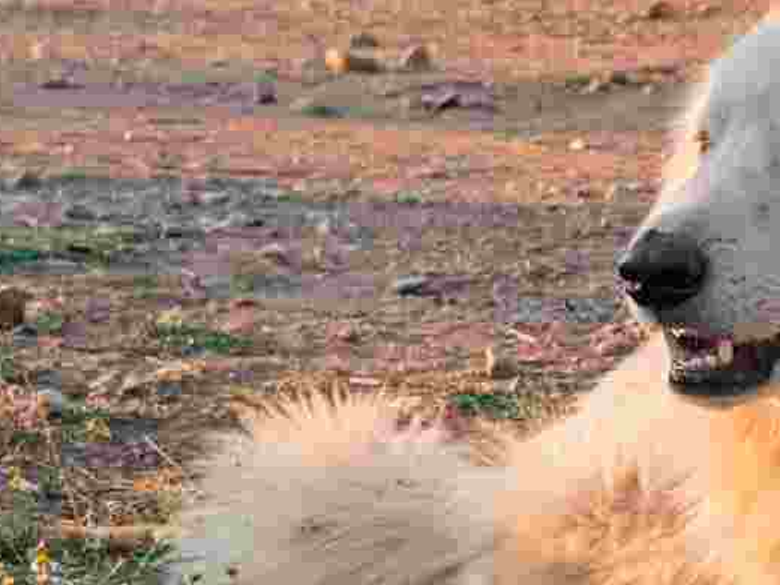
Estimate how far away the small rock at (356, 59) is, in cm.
1185.9
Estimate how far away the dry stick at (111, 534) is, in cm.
446.9
